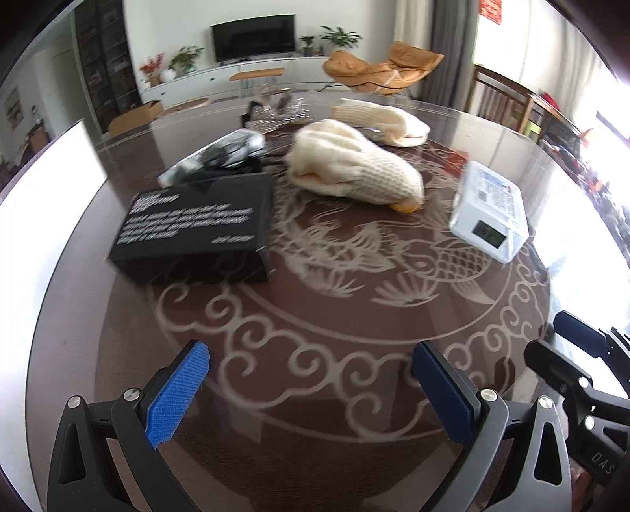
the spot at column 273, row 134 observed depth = 23.8 centimetres.
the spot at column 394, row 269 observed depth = 13.6 centimetres.
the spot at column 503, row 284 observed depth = 12.8 centimetres.
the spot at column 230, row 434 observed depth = 8.7 centimetres.
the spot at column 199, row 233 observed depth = 11.0 centimetres.
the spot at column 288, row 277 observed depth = 13.3 centimetres.
